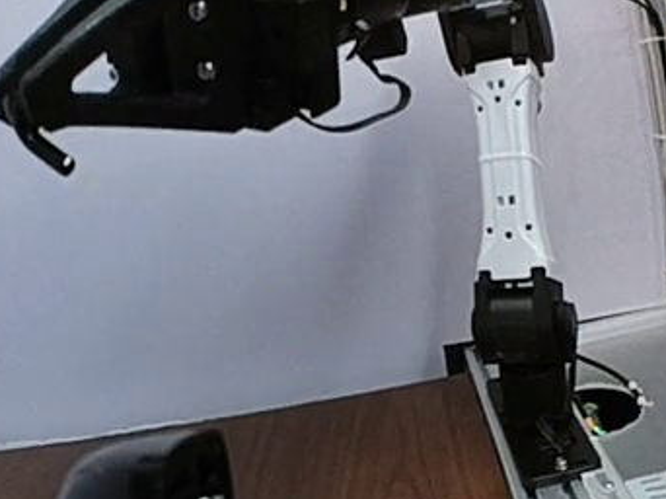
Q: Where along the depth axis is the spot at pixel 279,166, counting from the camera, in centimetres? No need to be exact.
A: 76 centimetres from the camera.
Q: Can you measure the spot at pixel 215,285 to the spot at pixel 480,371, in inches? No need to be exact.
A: The distance is about 13 inches.
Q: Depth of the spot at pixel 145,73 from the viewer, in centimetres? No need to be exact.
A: It's roughly 22 centimetres from the lens.
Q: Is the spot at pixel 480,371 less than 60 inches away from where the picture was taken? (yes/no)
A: yes
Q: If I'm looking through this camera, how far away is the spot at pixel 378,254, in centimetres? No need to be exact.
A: The depth is 77 centimetres.
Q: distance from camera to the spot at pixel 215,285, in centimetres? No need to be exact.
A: Depth: 79 centimetres.
